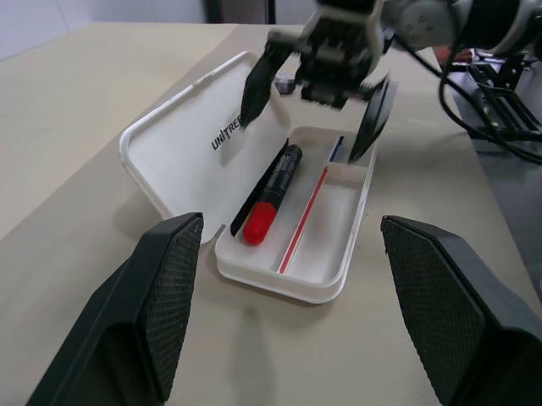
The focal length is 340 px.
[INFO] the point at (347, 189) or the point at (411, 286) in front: point at (411, 286)
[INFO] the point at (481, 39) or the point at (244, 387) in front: point at (244, 387)
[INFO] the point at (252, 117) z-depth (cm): 26.4
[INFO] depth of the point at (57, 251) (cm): 26.3
